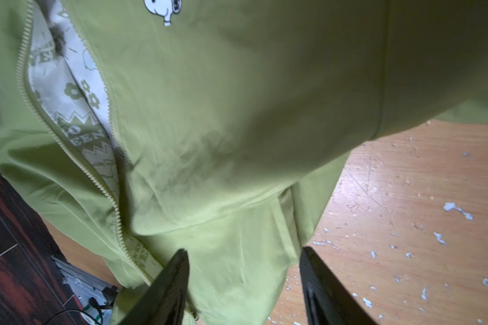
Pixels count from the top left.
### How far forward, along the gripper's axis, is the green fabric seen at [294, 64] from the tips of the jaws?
5.4 cm

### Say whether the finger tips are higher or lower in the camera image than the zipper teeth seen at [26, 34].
lower

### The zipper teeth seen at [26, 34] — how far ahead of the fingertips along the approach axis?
11.3 cm

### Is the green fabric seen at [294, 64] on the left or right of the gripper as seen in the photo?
right

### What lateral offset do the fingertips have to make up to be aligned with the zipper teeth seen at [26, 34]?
16.4 cm left

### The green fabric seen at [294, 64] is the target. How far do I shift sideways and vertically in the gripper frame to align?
3.0 cm right; 7.5 cm up

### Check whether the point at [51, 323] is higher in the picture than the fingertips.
no

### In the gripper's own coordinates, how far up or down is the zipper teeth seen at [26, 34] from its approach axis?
9.0 cm up

